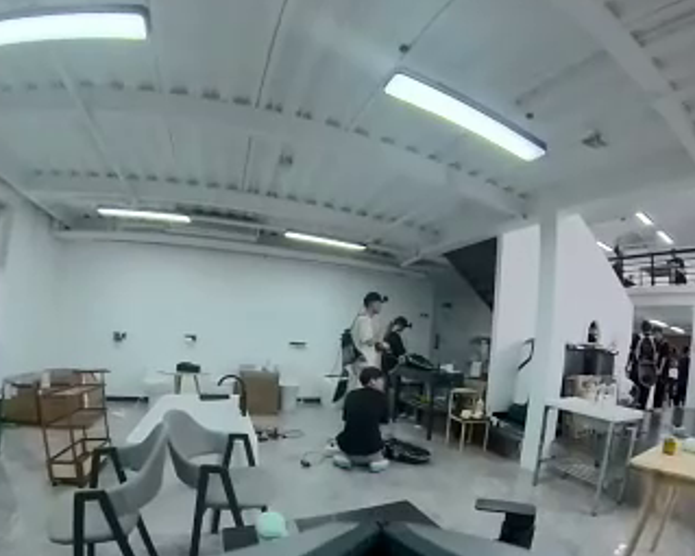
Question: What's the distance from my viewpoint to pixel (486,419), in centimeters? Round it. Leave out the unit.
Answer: 324

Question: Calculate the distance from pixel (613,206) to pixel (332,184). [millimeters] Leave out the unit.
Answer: 2880

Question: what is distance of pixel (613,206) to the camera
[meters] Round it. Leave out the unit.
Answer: 2.64

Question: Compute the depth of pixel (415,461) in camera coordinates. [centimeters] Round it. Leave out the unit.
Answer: 272

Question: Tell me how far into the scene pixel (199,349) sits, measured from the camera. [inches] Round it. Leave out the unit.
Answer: 191

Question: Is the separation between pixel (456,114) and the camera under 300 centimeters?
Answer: yes

